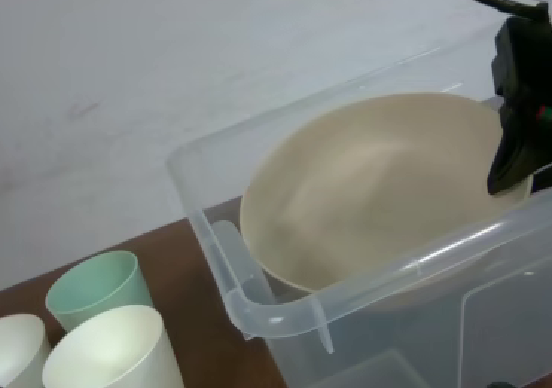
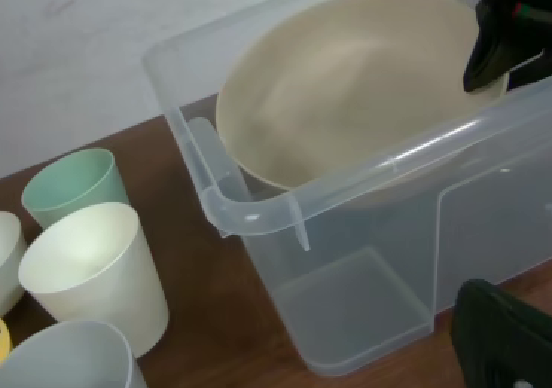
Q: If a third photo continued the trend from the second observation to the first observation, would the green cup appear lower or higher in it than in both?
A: lower
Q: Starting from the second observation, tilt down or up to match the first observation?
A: up
